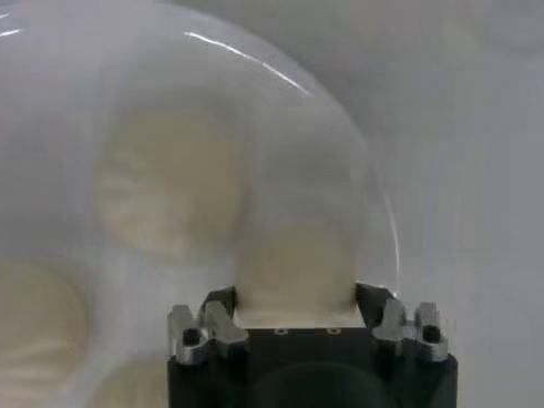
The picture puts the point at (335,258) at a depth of 22.7 centimetres.
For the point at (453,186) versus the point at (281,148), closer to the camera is the point at (281,148).
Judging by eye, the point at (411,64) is 26.1 centimetres from the camera.
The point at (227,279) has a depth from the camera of 25.1 centimetres.
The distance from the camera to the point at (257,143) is 22.2 centimetres.
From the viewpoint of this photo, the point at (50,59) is 18.8 centimetres away.
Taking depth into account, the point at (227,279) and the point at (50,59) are 16.2 centimetres apart.
